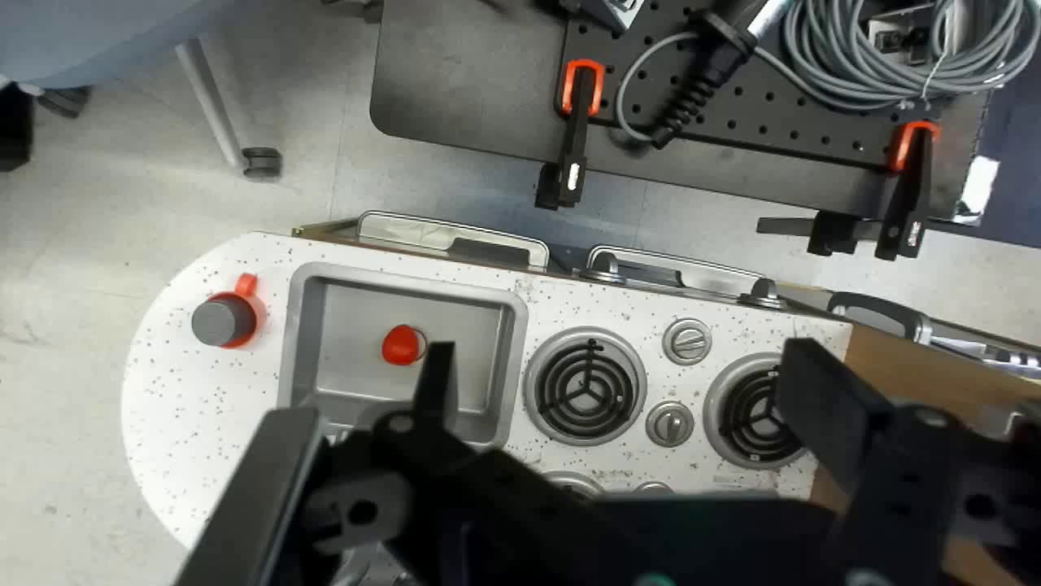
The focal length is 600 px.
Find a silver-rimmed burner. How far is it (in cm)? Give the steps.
Pixel: (587, 375)
Opposite edges: (524, 386), (646, 386)
Size in the image = 646 − 524 = 122 px
Real size ≈ 13.4 cm
Distance = focal length × real size / size in the image = 600 × 13.4 / 122 = 65.9 cm
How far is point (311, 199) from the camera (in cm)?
114.8
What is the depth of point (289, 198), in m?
1.146
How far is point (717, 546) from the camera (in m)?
0.082
